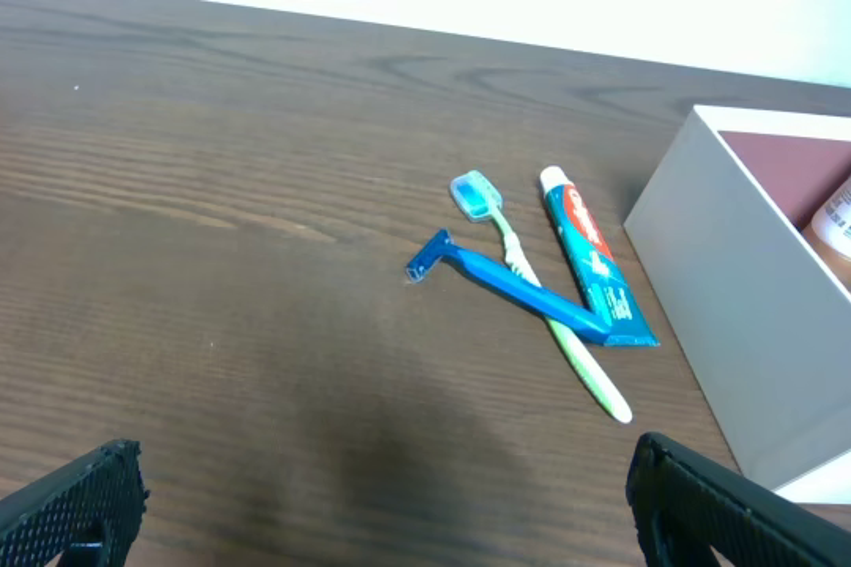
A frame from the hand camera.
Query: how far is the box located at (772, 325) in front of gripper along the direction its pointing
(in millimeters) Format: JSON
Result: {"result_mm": 120}
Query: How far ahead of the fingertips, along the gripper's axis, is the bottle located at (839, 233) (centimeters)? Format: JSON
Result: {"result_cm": 22.1}
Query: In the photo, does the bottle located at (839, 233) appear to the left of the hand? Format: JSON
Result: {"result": false}
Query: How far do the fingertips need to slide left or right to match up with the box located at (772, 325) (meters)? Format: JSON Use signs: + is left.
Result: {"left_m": -0.173}
